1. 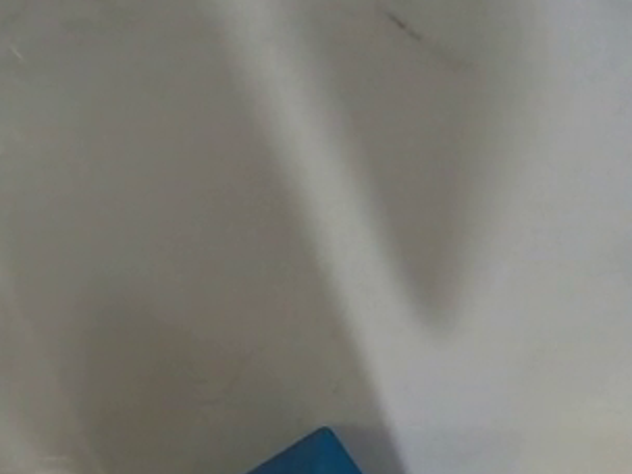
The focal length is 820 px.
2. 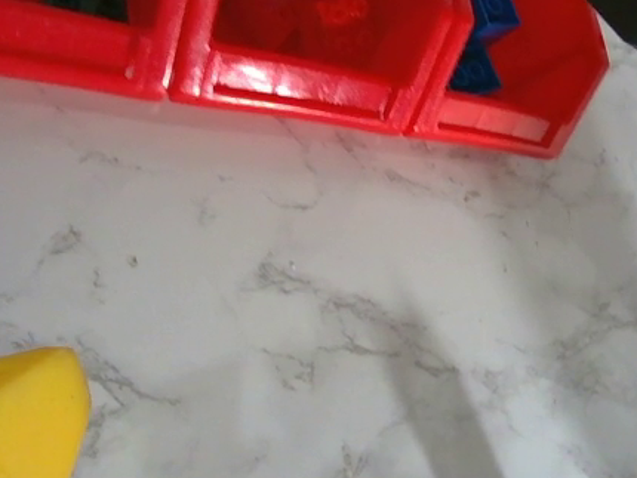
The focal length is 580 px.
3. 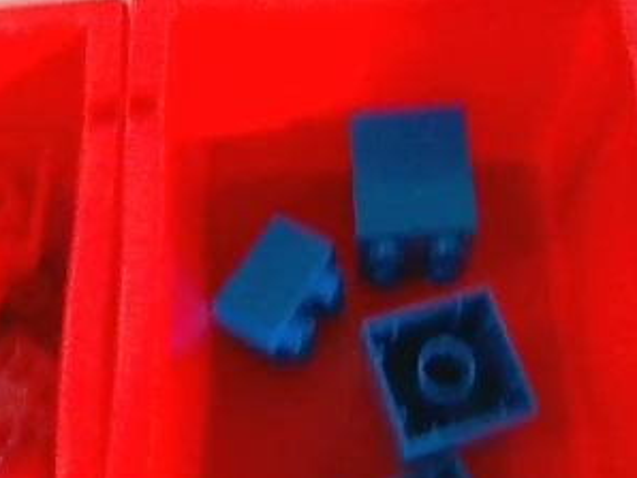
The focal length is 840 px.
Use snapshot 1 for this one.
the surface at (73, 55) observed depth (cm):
10.3
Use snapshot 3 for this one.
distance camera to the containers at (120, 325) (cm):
16.8
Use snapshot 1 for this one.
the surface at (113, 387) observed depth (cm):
10.8
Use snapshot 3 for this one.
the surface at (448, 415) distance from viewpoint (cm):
19.9
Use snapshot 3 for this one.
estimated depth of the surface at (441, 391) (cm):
19.7
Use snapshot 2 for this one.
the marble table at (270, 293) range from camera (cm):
27.5
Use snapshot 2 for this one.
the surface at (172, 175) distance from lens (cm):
26.6
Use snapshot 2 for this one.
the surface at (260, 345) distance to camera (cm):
26.7
